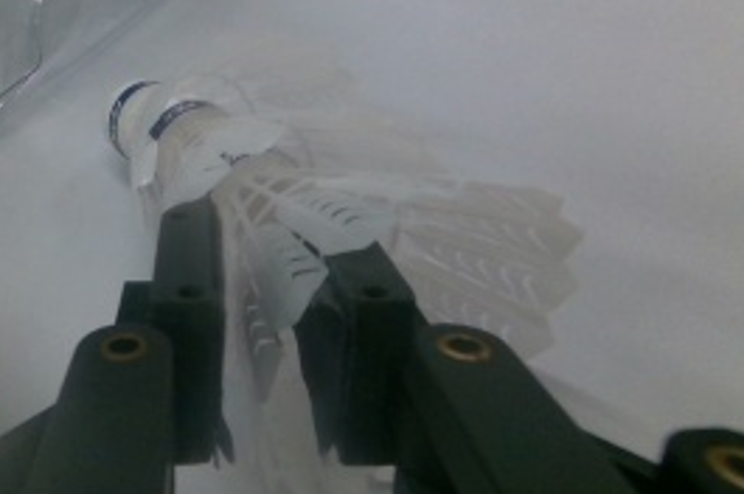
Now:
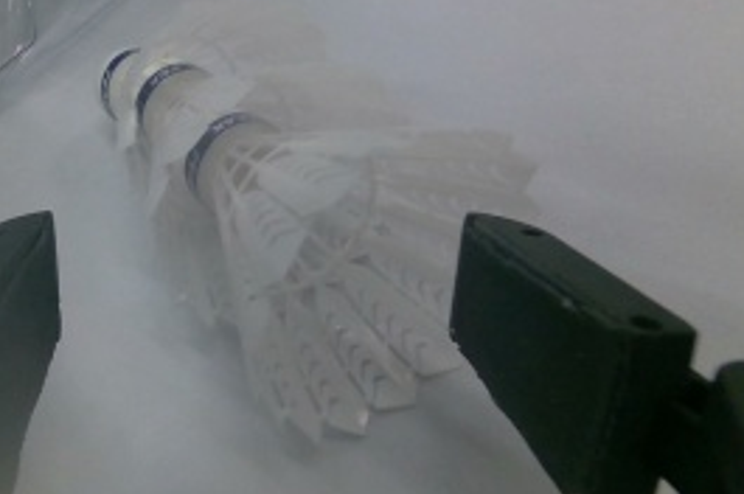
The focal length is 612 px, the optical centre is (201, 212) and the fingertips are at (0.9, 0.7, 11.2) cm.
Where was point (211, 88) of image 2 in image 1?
[231, 129]
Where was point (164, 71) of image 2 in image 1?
[179, 107]
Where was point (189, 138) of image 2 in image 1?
[206, 181]
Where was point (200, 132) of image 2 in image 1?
[218, 175]
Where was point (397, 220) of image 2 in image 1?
[416, 275]
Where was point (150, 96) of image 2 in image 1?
[163, 131]
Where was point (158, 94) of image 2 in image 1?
[173, 129]
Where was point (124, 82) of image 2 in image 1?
[138, 116]
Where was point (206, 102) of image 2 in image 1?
[225, 143]
